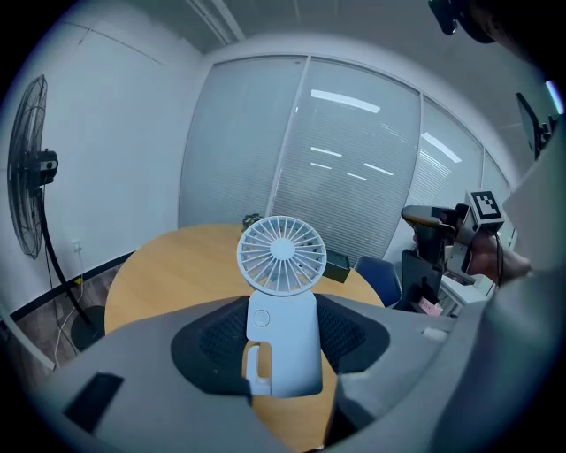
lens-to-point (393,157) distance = 836 millimeters
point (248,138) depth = 1059 millimeters
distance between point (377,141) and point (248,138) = 1100 millimeters
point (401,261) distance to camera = 878 millimeters
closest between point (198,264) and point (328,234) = point (198,264)
